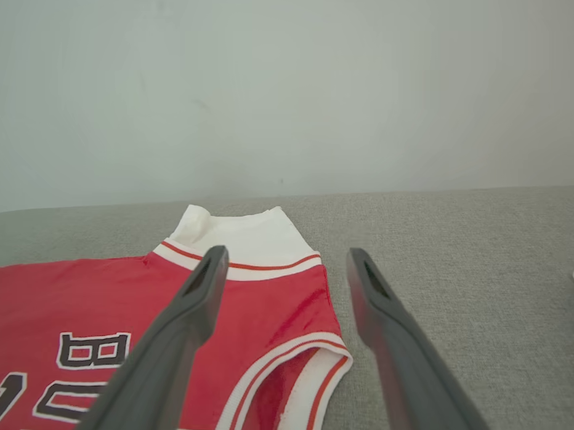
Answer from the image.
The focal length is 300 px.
How far is the wall at 266,83 from where the picture was taken in mm?
Answer:
558 mm
What is the depth value of point 54,116 in mm?
Answer:
658 mm
Okay, point 214,374 versus point 133,82: which one's closer to the camera?
Answer:
point 214,374
